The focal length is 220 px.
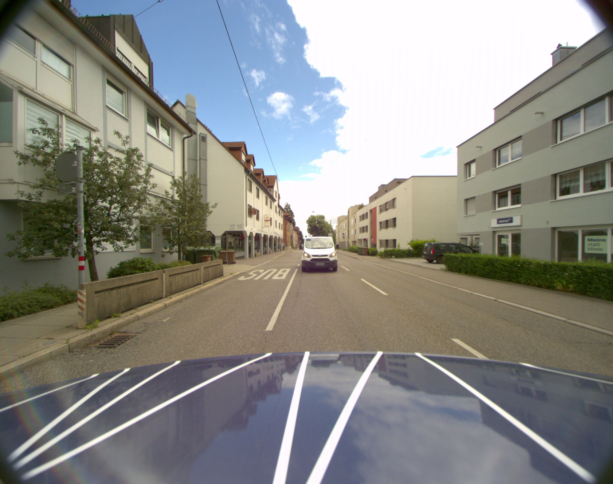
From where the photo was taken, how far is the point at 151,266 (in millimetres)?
7910

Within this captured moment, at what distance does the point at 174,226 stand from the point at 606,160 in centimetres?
1874

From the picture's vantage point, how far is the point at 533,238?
11667 mm

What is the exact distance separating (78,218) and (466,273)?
14.7 m

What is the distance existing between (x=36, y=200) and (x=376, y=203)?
39.0 m

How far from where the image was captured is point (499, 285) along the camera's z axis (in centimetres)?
826

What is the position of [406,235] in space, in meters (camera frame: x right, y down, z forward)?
(12.37, -1.07, 26.88)

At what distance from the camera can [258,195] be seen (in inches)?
1070

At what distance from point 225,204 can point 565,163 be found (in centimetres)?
2332

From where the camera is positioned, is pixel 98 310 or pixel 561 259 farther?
pixel 561 259

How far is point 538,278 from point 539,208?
707 centimetres

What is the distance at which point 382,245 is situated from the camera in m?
35.8

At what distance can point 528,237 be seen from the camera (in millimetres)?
11954

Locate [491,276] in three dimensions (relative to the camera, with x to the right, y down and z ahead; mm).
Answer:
(7550, 1308, 8863)

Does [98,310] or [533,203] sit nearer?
[98,310]

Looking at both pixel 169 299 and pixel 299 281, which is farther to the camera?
pixel 299 281

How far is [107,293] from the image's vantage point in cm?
433

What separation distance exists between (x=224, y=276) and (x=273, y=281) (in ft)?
8.70

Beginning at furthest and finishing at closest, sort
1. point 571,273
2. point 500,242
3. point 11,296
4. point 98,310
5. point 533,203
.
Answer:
point 500,242
point 533,203
point 571,273
point 11,296
point 98,310

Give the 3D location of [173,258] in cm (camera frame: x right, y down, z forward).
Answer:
(-763, 80, 1221)

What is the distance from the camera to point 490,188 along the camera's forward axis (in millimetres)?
14424

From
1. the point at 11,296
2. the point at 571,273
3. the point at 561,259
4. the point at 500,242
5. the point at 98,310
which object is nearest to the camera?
the point at 98,310

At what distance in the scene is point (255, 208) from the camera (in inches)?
1003
